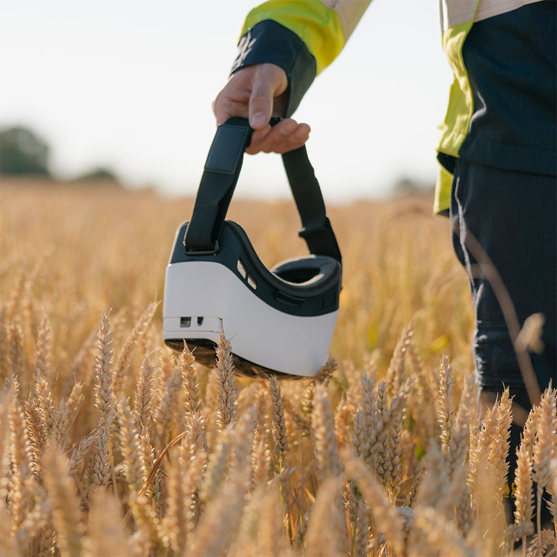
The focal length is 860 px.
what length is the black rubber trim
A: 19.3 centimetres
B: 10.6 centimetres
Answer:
A
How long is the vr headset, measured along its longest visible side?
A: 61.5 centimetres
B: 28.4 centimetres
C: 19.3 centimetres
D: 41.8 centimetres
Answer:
B
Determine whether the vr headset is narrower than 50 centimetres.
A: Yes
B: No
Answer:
A
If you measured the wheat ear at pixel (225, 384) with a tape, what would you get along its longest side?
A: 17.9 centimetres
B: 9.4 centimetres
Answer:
B
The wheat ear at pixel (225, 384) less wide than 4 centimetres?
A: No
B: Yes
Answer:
B
